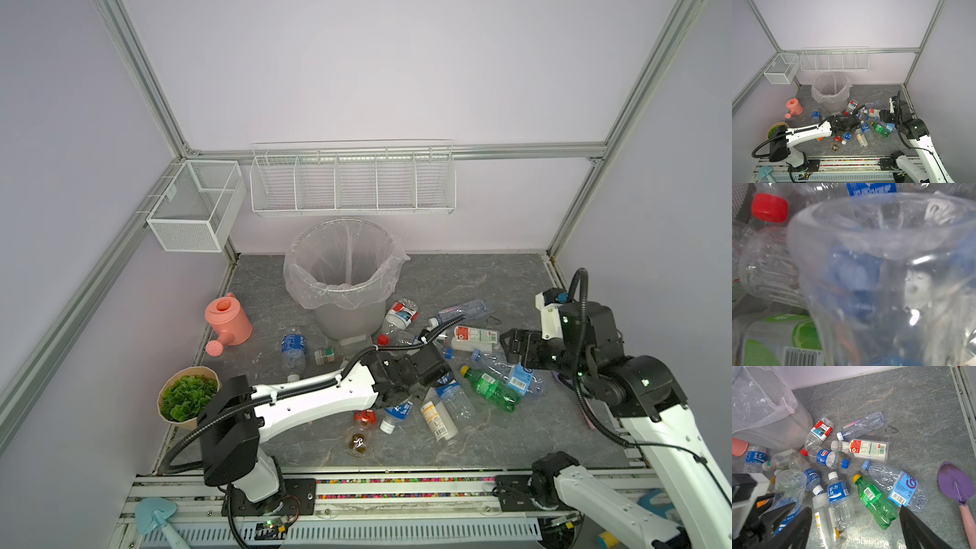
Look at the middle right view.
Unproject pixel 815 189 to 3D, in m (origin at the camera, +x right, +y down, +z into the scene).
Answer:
(-0.032, -0.072, 0.192)

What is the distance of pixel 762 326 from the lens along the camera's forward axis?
20.2cm

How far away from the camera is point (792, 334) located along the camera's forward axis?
0.629 feet

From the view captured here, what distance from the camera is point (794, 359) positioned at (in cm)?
18.6

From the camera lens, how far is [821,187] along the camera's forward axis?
0.622ft

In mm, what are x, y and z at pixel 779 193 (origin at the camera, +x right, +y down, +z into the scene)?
(-73, -76, 220)

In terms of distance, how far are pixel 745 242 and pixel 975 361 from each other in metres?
0.23

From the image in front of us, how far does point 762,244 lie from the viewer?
8.17 inches

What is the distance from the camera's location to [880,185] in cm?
17.6

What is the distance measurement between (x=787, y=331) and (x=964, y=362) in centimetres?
14.5

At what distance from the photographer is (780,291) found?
20.5 cm

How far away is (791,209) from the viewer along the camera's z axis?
233 mm

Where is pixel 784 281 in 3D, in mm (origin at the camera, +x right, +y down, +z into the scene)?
(-58, 4, 199)

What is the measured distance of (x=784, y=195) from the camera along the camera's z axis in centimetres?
22.2
